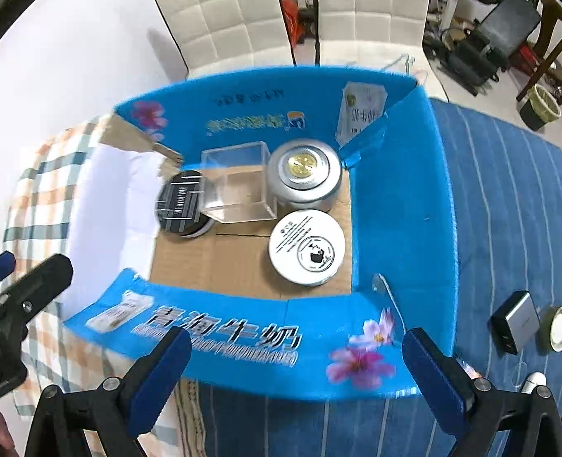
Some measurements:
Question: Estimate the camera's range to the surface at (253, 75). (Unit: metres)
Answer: About 0.203 metres from the camera.

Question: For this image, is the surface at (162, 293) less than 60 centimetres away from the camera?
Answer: yes

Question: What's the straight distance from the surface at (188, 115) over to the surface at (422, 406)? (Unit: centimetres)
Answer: Estimated: 41.3 centimetres.

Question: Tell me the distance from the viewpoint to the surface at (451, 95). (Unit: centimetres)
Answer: Its depth is about 108.8 centimetres.

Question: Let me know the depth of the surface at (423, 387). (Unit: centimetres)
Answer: Looks like 7.3 centimetres.

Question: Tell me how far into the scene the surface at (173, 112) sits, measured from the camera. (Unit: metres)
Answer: I'd estimate 0.241 metres.

